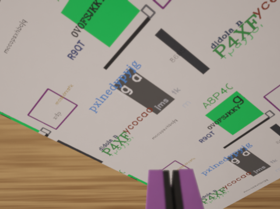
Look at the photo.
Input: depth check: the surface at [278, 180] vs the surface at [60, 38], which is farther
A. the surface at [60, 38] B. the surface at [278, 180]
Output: B
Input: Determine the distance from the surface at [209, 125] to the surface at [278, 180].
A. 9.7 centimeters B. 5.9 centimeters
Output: A
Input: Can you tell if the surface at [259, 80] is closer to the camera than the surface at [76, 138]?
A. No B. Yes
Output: B
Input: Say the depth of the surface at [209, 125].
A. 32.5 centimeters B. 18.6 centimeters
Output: B
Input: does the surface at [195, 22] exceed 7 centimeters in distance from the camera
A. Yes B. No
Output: A
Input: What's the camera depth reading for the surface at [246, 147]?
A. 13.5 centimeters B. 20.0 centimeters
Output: B
